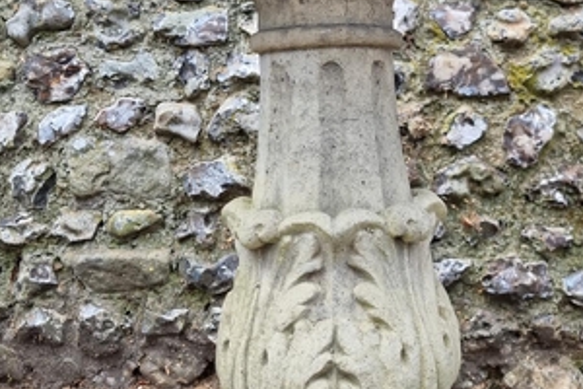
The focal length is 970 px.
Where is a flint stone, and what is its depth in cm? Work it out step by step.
Location: (123, 170)
Edges: (68, 172), (170, 170)
Size in the image = √((170 - 68)² + (172 - 170)²) = 102 px
Actual size ≈ 17.0 cm
Depth = focal length · actual size / size in the image = 970 · 17.0 / 102 = 161.7 cm
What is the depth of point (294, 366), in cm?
98.8
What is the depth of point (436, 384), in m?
1.026
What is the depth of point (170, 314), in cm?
160.5
